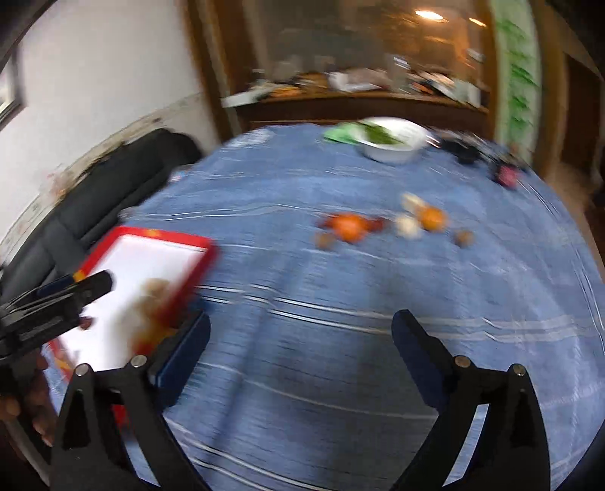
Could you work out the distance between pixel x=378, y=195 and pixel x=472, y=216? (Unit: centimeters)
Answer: Straight-line distance, pixel x=378, y=195 to pixel x=472, y=216: 13.5 cm.
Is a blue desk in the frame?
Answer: yes
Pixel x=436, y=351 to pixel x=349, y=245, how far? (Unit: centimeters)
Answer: A string stretched from pixel x=436, y=351 to pixel x=349, y=245 would measure 18.4 cm.
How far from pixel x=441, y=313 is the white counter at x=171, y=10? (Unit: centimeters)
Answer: The camera can't see the white counter from here.
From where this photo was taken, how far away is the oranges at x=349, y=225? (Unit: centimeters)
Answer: The camera sees the oranges at x=349, y=225 at a depth of 23.9 cm.
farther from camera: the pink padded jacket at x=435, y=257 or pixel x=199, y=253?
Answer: This photo doesn't show any pink padded jacket.
